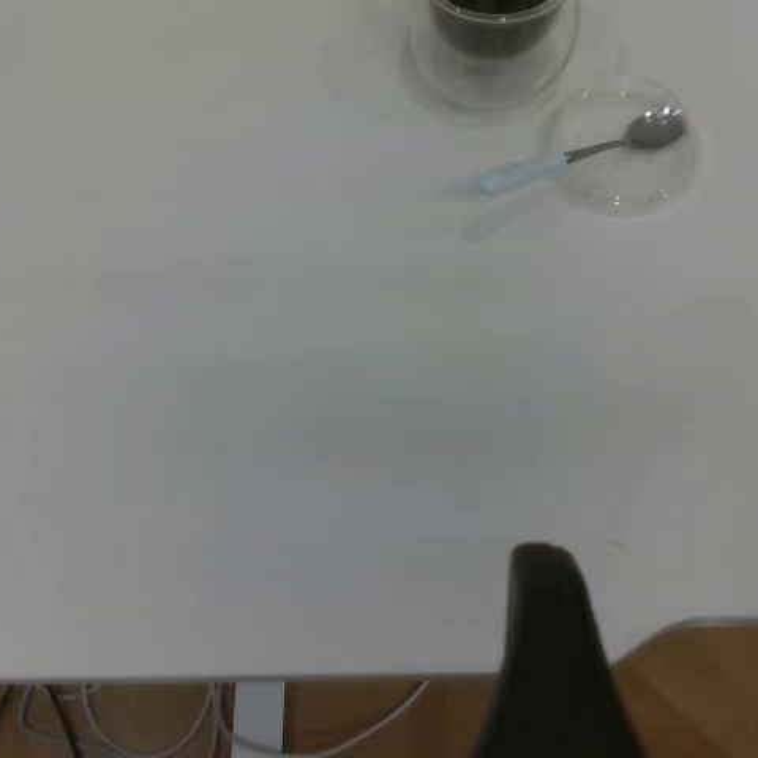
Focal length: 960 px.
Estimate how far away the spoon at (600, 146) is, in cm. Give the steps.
Actual size ≈ 12.9 cm
Edges: (479, 187), (683, 119)
Size in the image = √((683 − 479)² + (187 − 119)²) = 215 px
Distance from the camera = focal length × actual size / size in the image = 960 × 12.9 / 215 = 57.6 cm
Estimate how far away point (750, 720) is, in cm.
121.8
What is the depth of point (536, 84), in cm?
59.3
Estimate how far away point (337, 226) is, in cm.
56.3
